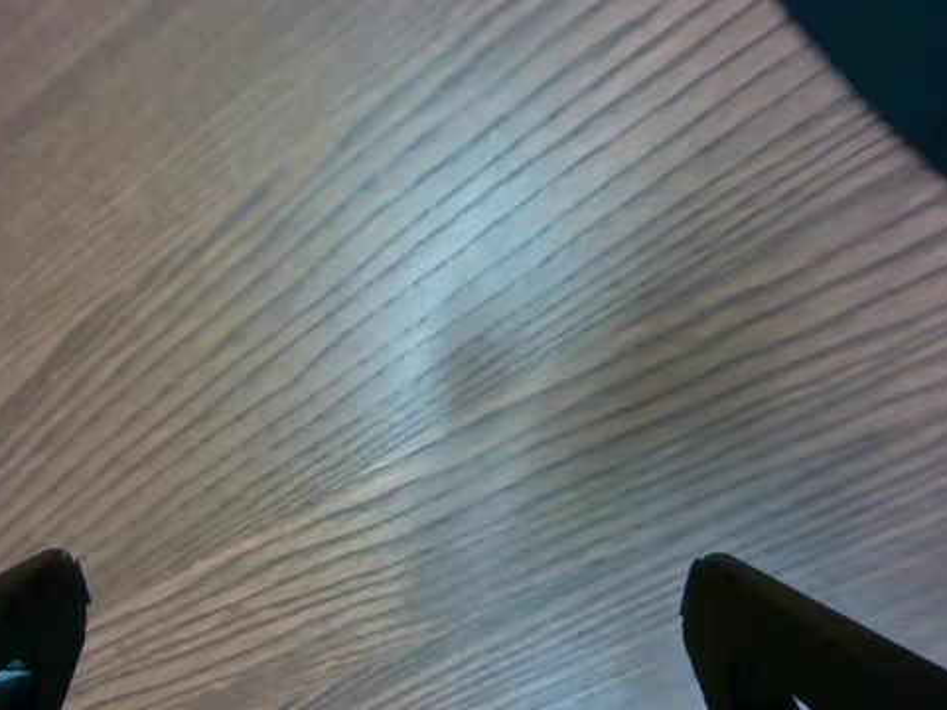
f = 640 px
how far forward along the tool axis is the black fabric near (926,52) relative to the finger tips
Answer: approx. 0.142m
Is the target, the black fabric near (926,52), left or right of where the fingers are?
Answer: right
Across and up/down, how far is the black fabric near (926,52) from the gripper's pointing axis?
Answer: right by 0.163m; up by 0.074m
